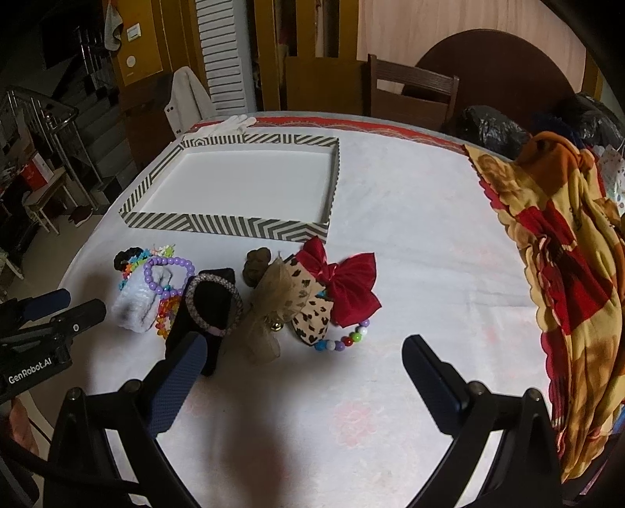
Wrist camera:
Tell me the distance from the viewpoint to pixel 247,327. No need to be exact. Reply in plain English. The camera is separated from pixel 247,327 by 20 cm.
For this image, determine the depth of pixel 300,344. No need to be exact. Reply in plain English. Pixel 300,344 lies at roughly 22 cm from the camera.
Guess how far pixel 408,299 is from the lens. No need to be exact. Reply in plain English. Pixel 408,299 is at a depth of 25 cm.
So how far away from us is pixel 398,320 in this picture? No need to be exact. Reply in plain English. Pixel 398,320 has a depth from the camera of 23 cm.
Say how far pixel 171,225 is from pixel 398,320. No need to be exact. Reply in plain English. Measured point to point, pixel 171,225 and pixel 398,320 are 31 cm apart.
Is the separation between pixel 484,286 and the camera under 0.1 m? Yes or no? no
